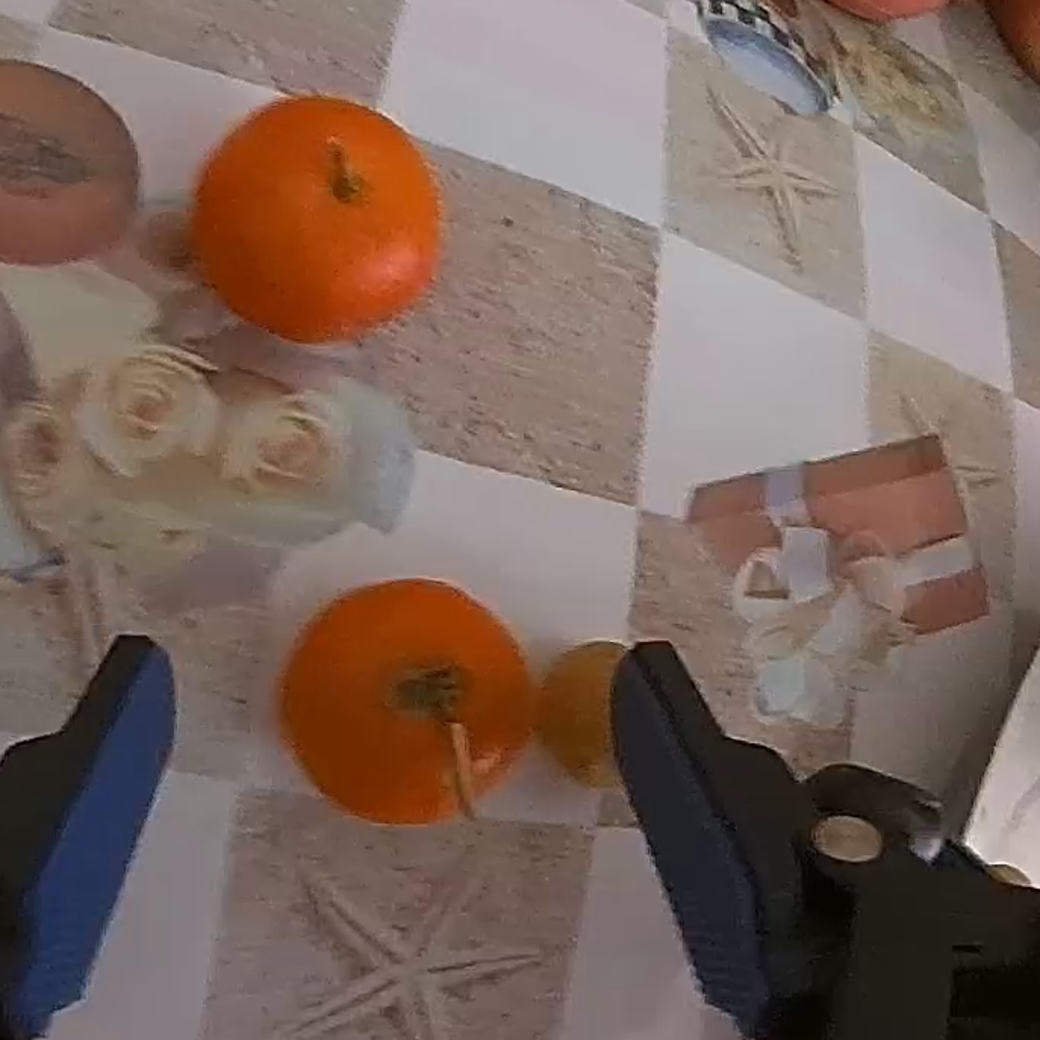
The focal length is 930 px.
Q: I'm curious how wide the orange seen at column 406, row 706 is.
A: approx. 36 mm
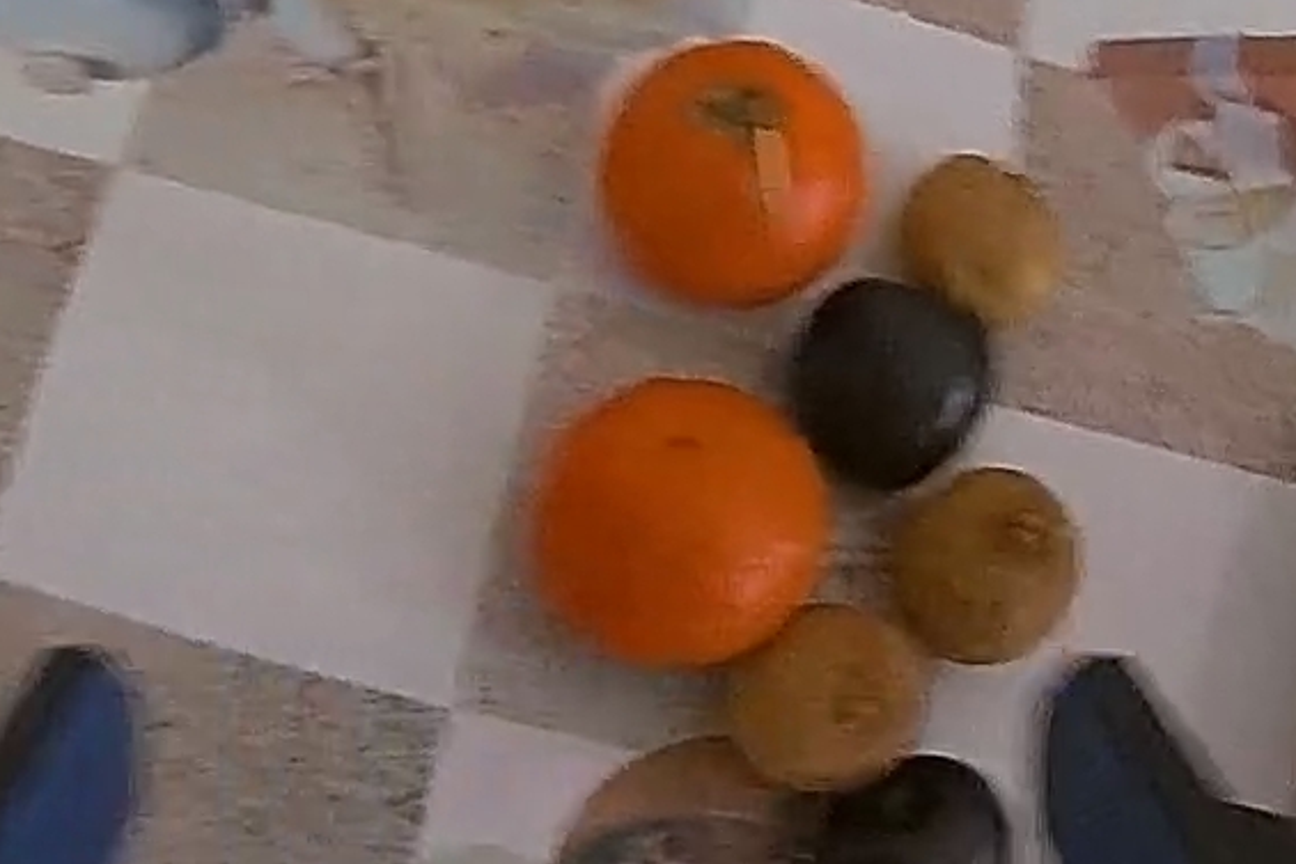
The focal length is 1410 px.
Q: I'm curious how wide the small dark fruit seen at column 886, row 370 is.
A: approx. 27 mm
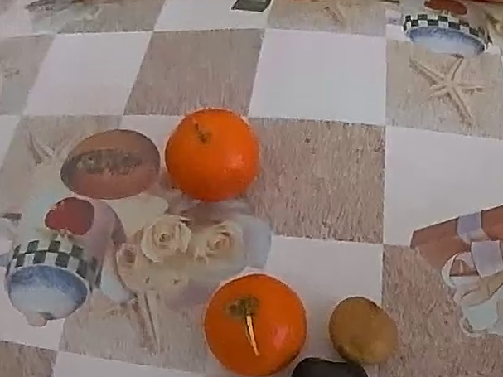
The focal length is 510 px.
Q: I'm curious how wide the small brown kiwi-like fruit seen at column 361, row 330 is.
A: approx. 26 mm
